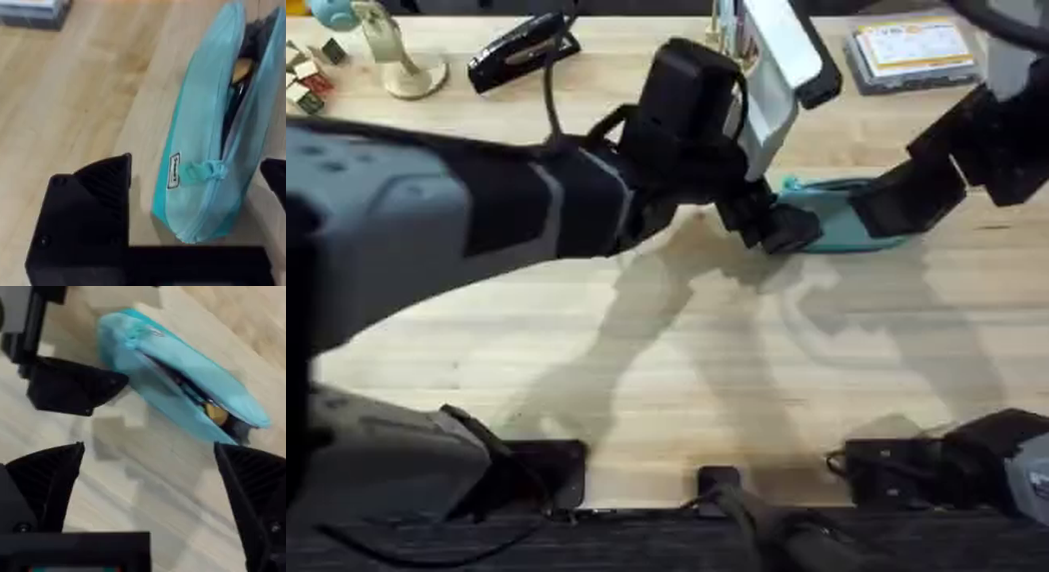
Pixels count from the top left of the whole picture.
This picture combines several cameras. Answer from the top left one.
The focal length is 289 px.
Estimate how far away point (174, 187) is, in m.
0.25
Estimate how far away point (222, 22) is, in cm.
28.7
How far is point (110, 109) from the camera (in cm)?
34.2
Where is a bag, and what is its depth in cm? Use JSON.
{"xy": [206, 136], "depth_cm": 22.8}
